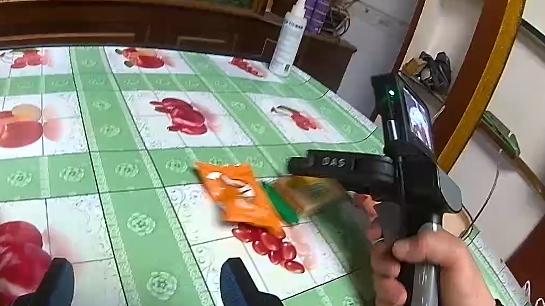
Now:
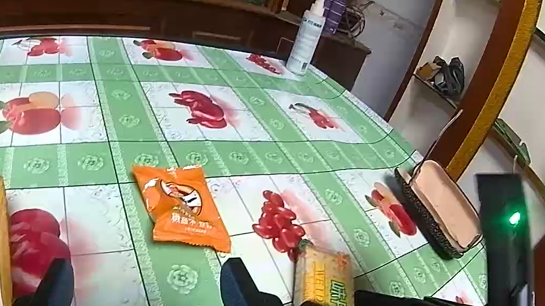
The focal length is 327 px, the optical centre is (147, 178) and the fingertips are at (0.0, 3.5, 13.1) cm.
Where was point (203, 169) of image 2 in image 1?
[183, 176]
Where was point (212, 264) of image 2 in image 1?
[192, 269]
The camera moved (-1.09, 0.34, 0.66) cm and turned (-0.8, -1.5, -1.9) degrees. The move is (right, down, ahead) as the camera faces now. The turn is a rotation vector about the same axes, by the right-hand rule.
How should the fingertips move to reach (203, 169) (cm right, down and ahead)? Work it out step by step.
Same point in image 1: (183, 176)
Lens distortion: too large to triangulate
Estimated depth ~ 31.4 cm
Right of the camera = (x - centre x) * depth / focal length = (203 - 147) * 31.4 / 327 = 5.4 cm
Down from the camera = (y - centre y) * depth / focal length = (169 - 178) * 31.4 / 327 = -0.9 cm
From the fingertips = (right, down, depth) - fingertips = (5.4, -0.9, 31.4) - (0.0, 3.5, 13.1) = (5.4, -4.4, 18.3) cm
If I closed now, would that point be between the fingertips? no
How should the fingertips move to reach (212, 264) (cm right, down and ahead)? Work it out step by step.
Same point in image 1: (192, 269)
Lens distortion: too large to triangulate
Estimated depth ~ 23.5 cm
Right of the camera ~ 4.9 cm
Down from the camera ~ 6.4 cm
From the fingertips = (right, down, depth) - fingertips = (4.9, 6.4, 23.5) - (0.0, 3.5, 13.1) = (4.9, 2.9, 10.4) cm
If I closed now, would that point be between the fingertips? no
